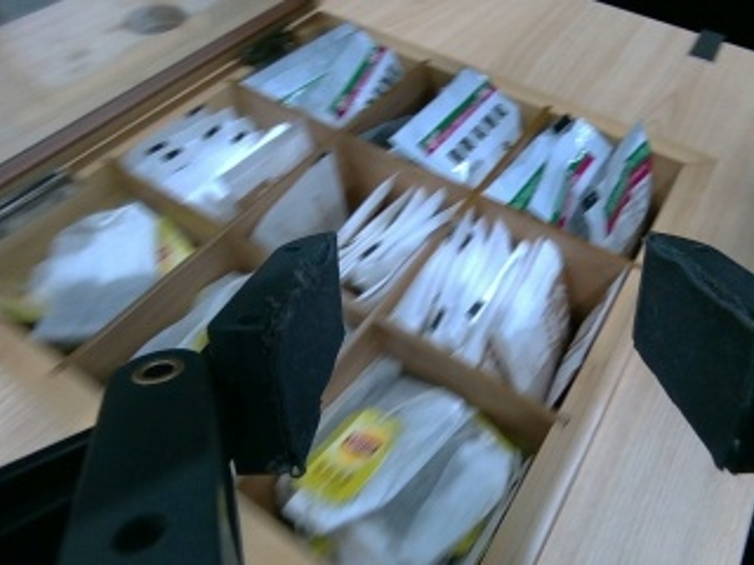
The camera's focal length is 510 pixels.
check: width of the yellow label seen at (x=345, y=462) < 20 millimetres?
No.

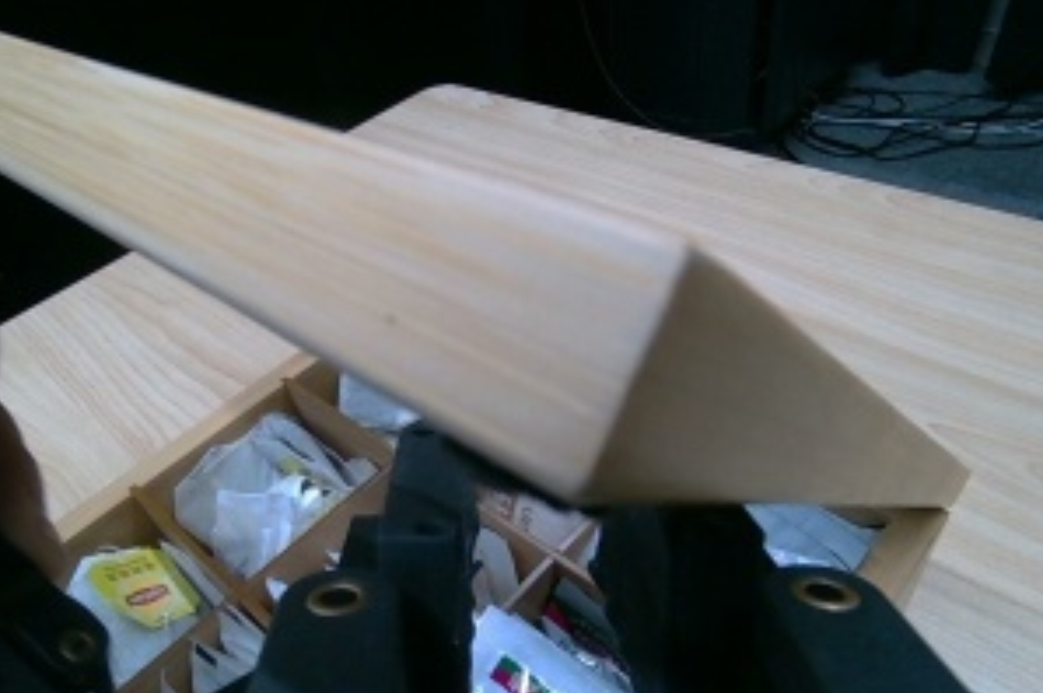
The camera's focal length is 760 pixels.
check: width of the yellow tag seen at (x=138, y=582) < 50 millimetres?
Yes.

